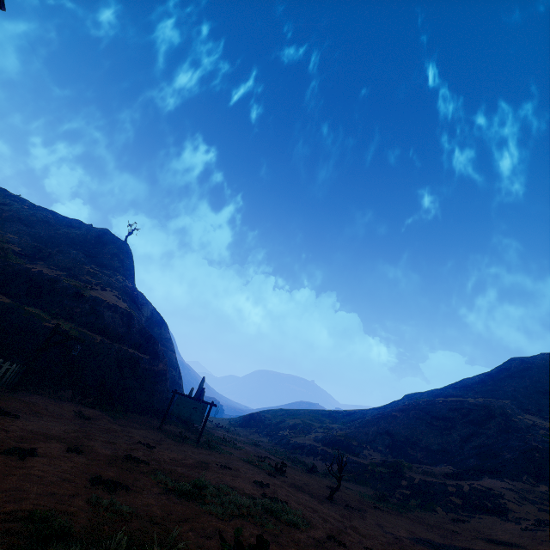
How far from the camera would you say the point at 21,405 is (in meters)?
9.70

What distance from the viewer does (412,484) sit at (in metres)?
18.8

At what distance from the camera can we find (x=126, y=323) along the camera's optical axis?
22734 millimetres

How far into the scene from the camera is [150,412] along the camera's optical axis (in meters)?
19.8

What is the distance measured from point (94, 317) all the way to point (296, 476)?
57.5ft

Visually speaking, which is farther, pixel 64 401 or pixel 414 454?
pixel 414 454

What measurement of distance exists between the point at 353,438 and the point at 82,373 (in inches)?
1066

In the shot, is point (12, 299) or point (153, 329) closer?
point (12, 299)

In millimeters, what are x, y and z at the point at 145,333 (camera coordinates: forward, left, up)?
(24156, 11361, -5095)

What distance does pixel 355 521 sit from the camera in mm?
9781

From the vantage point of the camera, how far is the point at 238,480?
396 inches

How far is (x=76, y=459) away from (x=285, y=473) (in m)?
12.6

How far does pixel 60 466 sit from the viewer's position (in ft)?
19.0

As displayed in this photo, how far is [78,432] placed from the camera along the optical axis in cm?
911

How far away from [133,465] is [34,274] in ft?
66.5

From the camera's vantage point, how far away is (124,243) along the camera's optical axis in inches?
1783

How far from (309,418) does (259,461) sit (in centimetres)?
3462

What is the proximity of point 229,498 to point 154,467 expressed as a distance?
2521 mm

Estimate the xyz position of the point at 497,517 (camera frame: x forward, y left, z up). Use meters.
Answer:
(14.06, -11.36, -12.41)

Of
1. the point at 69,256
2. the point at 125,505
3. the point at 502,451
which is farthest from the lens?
the point at 69,256

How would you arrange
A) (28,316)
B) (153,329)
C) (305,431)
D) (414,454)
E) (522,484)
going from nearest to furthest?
(28,316) → (522,484) → (414,454) → (305,431) → (153,329)

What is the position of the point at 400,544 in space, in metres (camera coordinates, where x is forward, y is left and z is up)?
(8.60, -3.94, -8.43)

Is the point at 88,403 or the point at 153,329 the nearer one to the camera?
the point at 88,403
